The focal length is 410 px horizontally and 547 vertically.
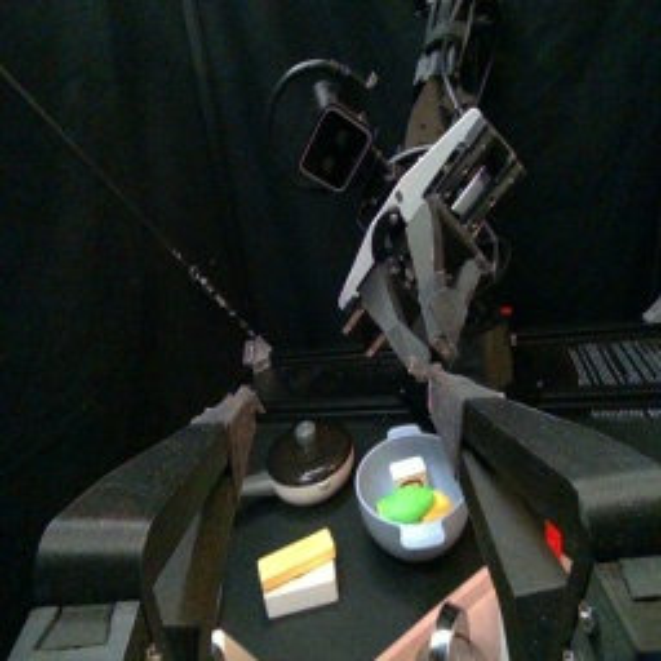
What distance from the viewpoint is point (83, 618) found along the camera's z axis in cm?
6.8

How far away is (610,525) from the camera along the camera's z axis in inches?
2.82

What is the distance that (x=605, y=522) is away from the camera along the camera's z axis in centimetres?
7.2

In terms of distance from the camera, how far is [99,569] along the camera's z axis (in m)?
0.07

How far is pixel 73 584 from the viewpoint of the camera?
0.07 meters

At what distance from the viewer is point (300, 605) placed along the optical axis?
0.45 m

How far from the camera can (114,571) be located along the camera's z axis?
6.9cm

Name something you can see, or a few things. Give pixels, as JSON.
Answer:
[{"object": "bowl", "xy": [406, 499]}, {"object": "black pot", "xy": [311, 463]}]
